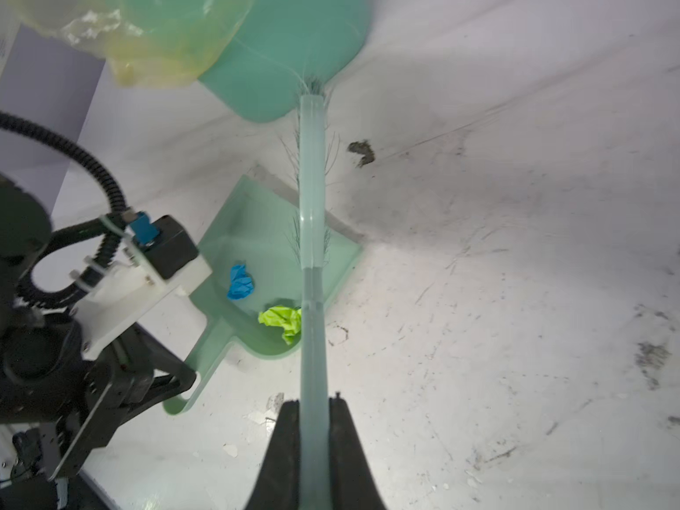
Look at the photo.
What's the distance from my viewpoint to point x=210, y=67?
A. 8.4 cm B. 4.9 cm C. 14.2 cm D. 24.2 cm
D. 24.2 cm

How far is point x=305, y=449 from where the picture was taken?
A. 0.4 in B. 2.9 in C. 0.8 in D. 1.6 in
B. 2.9 in

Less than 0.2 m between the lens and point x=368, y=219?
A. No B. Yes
A. No

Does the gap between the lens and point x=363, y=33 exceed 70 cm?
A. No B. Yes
A. No

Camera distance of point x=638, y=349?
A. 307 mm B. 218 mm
B. 218 mm

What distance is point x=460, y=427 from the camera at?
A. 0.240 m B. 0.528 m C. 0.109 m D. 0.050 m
A. 0.240 m

